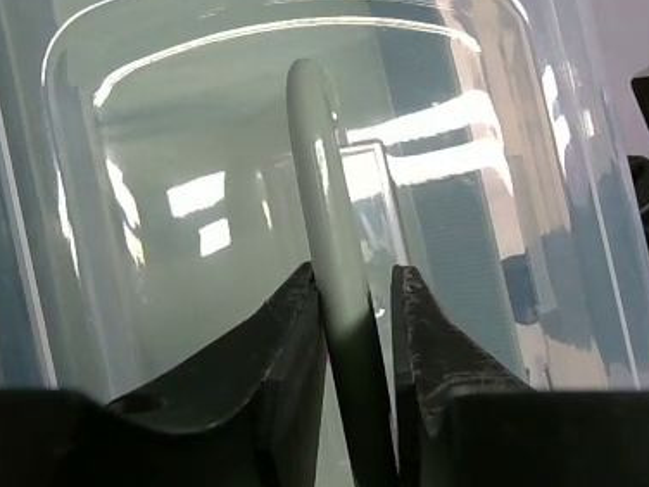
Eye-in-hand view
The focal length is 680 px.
(1) Say the depth of point (194, 78).
Solution: 0.178 metres
(2) Could you estimate how much farther point (463, 170) is from the camera than point (132, 161)?
Solution: 0.046 metres
(3) Is point (251, 391) less than 0.18 metres away from where the picture was taken?
Solution: yes
(4) From the camera's viewpoint, is point (44, 45) closer in than point (413, 109)?
Solution: yes
